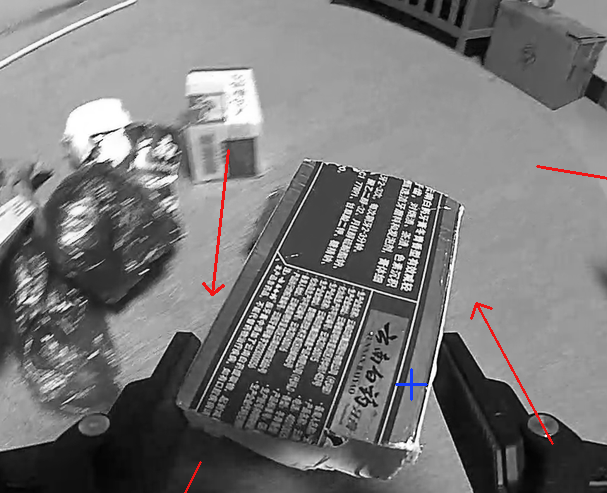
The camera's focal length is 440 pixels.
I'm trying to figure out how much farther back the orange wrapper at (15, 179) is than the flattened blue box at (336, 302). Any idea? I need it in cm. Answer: 15.2 cm
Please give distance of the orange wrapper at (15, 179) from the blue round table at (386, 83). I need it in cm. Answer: 35.7 cm
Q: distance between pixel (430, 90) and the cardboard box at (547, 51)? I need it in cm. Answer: 165.2 cm
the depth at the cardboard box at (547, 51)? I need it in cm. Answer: 157.2 cm
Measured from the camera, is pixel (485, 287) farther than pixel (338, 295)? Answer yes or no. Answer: yes
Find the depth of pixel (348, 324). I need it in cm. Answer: 10.2 cm
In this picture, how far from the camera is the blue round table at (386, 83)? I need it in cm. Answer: 42.3 cm
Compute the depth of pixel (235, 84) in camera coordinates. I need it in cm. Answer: 29.0 cm
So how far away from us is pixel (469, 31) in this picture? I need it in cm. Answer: 170.6 cm
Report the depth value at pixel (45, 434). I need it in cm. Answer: 17.5 cm
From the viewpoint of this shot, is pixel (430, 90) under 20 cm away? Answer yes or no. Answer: no
